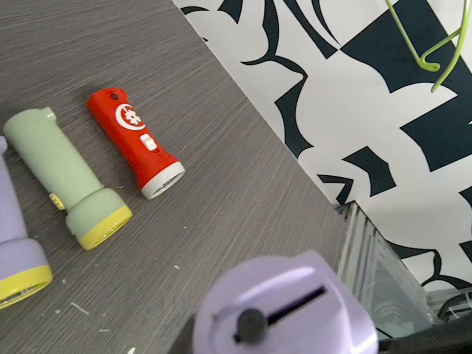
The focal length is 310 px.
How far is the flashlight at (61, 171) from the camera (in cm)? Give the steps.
Real span ≈ 12.3 cm
Edge pixels: (16, 114), (111, 234)
Span in pixels = √((111 - 16)² + (234 - 114)²) = 153 px
Distance = focal length × real span / span in pixels = 310 × 12.3 / 153 = 24.9 cm
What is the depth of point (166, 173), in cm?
31.9
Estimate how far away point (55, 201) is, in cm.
26.2
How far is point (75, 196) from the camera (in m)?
0.26
